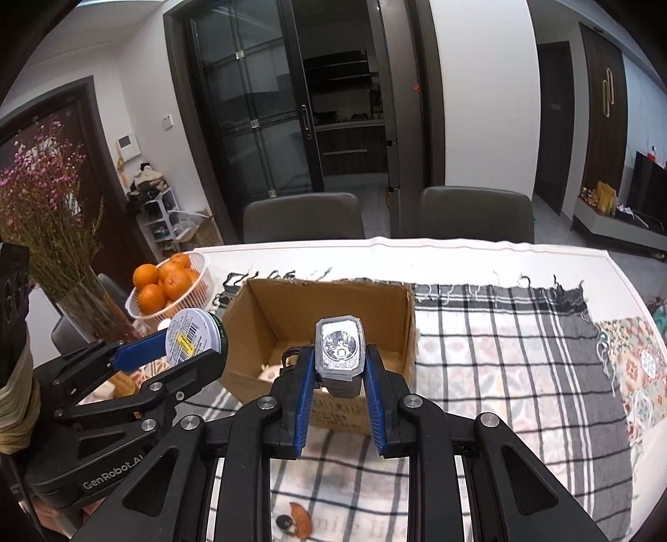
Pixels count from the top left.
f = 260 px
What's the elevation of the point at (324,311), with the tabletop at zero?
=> The point at (324,311) is 104 mm above the tabletop.
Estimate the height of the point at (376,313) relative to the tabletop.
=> Measured up from the tabletop, the point at (376,313) is at 107 mm.
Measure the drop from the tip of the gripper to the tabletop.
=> The fingertips are 257 mm off the tabletop.
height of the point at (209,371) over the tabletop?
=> Measured up from the tabletop, the point at (209,371) is at 261 mm.
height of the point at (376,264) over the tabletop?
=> Measured up from the tabletop, the point at (376,264) is at 0 mm.
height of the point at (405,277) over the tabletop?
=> Measured up from the tabletop, the point at (405,277) is at 0 mm.
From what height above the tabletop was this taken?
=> The lens's height over the tabletop is 370 mm.
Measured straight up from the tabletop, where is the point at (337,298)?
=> The point at (337,298) is 132 mm above the tabletop.
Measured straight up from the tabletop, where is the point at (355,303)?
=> Measured up from the tabletop, the point at (355,303) is at 125 mm.
